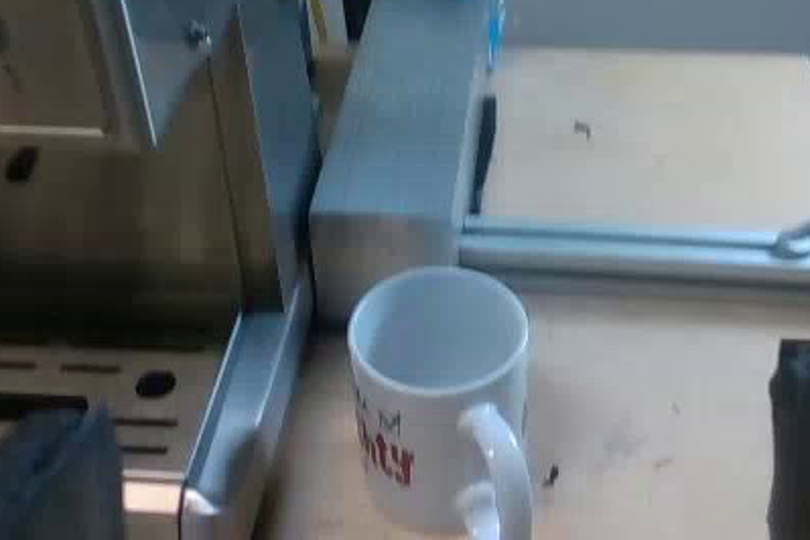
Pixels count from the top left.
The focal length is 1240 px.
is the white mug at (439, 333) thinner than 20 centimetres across yep
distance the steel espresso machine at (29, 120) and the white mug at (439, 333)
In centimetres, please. 23.7 centimetres
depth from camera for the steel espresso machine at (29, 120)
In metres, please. 0.443 metres
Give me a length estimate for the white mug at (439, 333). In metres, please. 0.121 metres
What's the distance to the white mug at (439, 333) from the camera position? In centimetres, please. 60.1 centimetres
